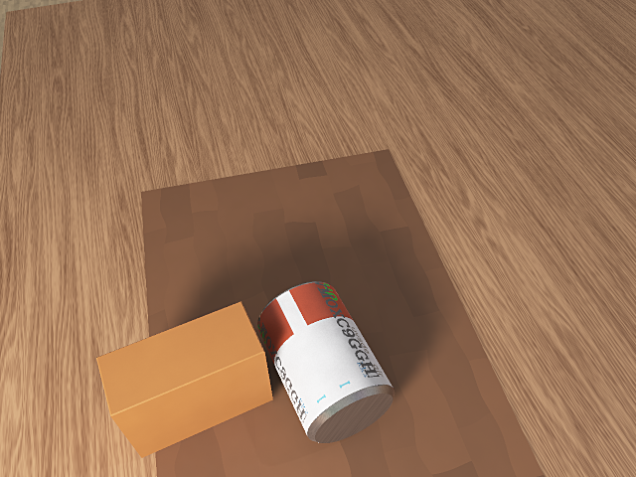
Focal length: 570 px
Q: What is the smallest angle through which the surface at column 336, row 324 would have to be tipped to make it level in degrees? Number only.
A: 24
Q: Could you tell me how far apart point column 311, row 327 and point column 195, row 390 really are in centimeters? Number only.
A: 9.7
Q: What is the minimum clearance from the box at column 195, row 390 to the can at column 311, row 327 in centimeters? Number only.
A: 0.9
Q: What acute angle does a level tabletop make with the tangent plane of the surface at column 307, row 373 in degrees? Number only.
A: 36
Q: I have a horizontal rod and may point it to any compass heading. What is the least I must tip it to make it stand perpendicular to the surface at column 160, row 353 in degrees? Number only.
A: 90
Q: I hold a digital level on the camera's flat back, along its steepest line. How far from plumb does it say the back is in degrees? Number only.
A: 51
